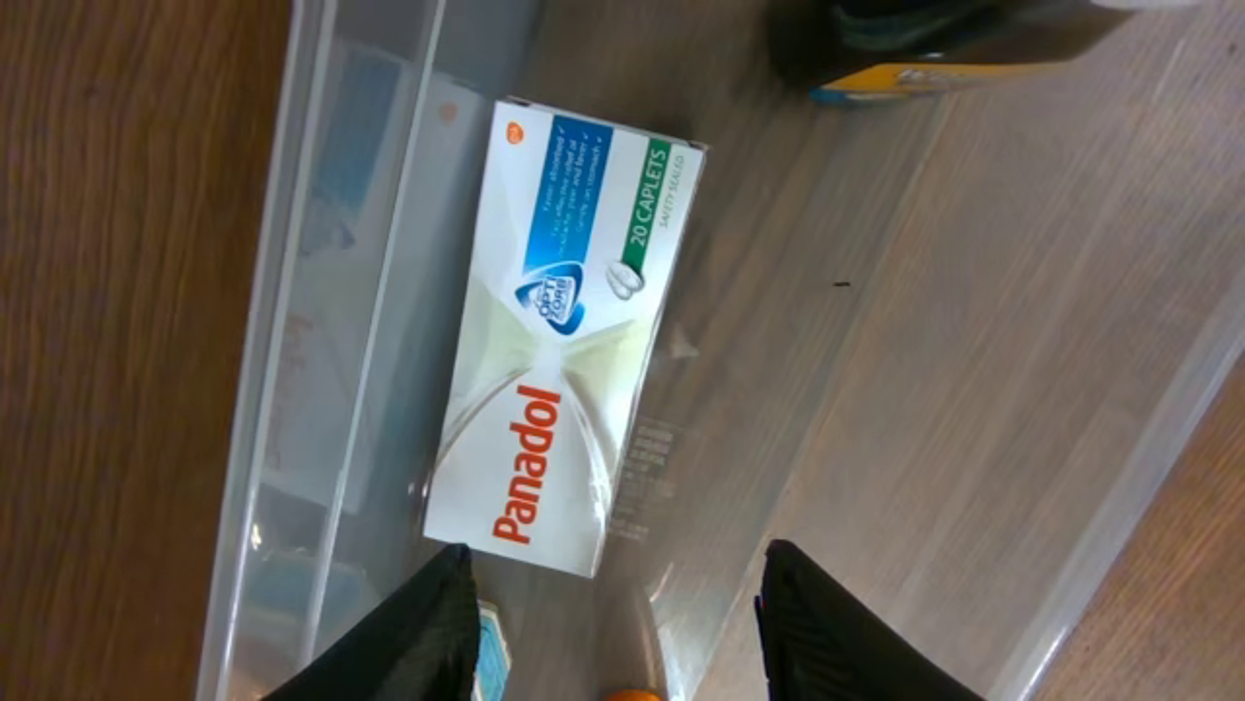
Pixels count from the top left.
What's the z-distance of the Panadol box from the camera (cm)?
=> 15.1
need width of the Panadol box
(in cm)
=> 4.8
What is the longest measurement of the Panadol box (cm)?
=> 11.9
